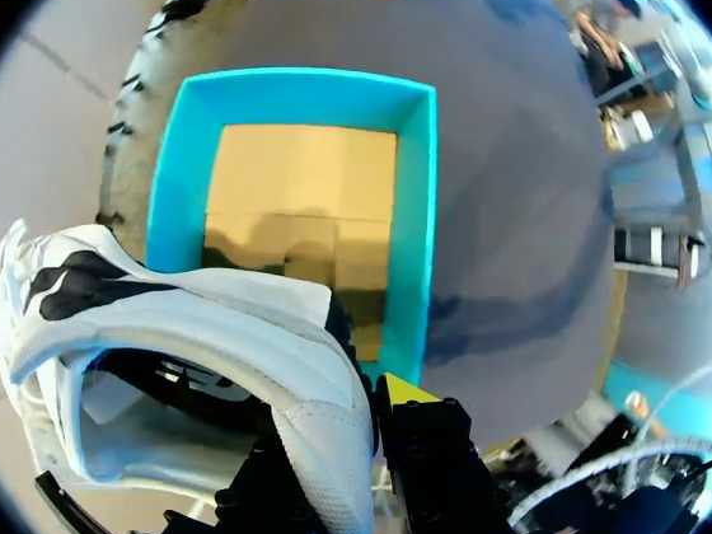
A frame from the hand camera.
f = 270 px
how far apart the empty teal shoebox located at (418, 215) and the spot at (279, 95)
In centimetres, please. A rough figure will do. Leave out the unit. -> 23
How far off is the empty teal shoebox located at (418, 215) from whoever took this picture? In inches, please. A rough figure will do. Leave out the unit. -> 11
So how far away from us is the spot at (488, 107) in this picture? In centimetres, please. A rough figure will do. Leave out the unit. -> 41
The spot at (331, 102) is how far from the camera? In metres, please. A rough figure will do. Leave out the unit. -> 0.30
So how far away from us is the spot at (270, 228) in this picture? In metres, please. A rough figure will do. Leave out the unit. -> 0.37
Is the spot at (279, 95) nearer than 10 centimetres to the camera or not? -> no
